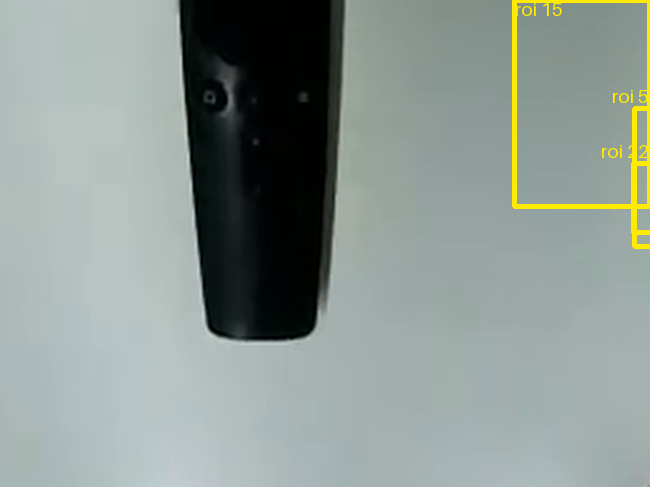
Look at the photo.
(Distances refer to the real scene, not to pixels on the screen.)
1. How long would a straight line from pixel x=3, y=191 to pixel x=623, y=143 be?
21.3 centimetres.
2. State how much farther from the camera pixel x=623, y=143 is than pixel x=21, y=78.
3.2 centimetres.
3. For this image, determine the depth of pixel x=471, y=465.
26.8 centimetres.
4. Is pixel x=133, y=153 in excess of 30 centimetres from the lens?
Nope.
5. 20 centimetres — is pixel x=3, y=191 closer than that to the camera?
Yep.
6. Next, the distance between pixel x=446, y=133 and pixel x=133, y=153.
9.4 centimetres.
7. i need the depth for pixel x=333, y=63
13.9 centimetres.
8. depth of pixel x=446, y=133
15.4 centimetres.
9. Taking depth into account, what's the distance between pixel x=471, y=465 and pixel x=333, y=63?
23.1 centimetres.
